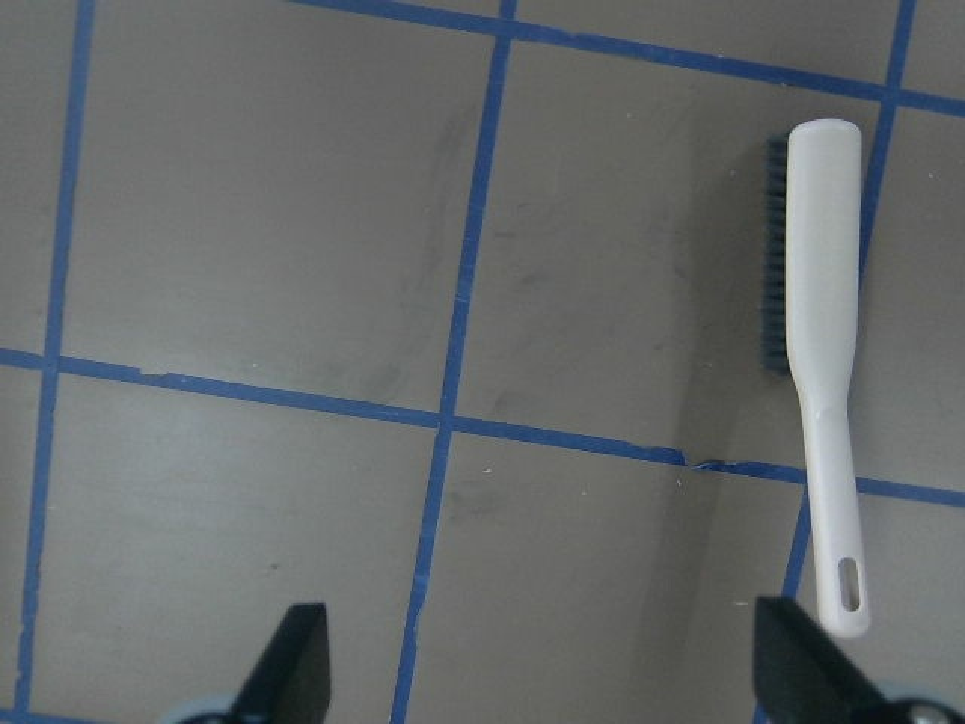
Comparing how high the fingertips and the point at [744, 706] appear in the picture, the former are higher.
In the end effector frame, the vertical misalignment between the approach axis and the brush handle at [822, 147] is 15 centimetres up.
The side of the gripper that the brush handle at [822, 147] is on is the right.
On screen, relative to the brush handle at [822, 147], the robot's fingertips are lower.
